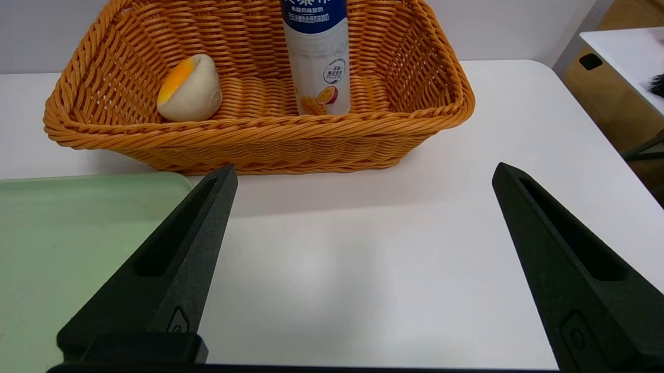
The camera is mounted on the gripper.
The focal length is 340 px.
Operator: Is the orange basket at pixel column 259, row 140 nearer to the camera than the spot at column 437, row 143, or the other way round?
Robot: Of the spot at column 437, row 143 and the orange basket at pixel column 259, row 140, the lower depth value goes to the orange basket at pixel column 259, row 140.
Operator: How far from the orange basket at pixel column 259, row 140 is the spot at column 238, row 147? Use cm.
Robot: The vector from the spot at column 238, row 147 to the orange basket at pixel column 259, row 140 has a length of 3.6 cm.
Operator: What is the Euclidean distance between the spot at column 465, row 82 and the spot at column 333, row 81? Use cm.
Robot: Straight-line distance, the spot at column 465, row 82 to the spot at column 333, row 81: 10.4 cm.
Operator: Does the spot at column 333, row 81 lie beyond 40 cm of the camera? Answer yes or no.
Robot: no
